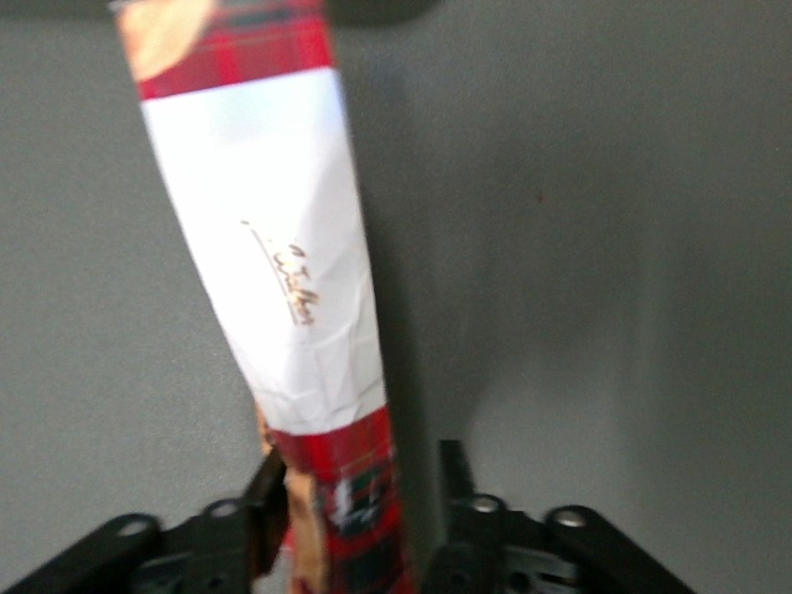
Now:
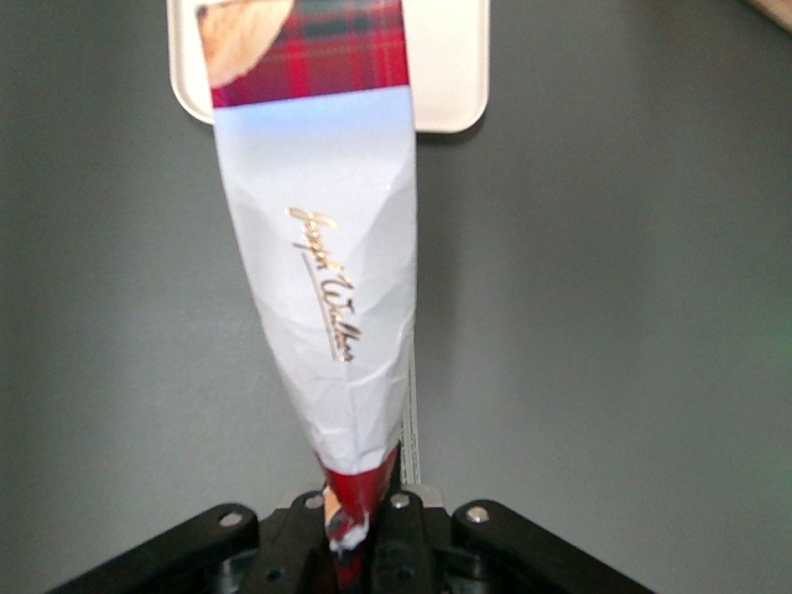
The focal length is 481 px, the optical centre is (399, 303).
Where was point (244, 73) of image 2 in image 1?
moved
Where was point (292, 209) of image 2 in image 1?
moved
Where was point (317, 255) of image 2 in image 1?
moved
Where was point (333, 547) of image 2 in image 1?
on the gripper
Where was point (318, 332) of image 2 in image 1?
moved
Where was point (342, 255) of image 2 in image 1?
moved
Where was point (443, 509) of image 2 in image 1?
on the gripper
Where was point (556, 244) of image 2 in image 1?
[645, 276]
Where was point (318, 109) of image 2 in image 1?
moved
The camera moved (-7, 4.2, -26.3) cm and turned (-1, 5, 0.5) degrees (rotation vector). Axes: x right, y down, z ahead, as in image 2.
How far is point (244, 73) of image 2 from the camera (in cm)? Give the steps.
Same point in image 1: it moved, so can't triangulate
Depth ≈ 9.9 cm
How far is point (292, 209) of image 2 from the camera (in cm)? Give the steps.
Same point in image 1: it moved, so can't triangulate
Depth ≈ 10.1 cm
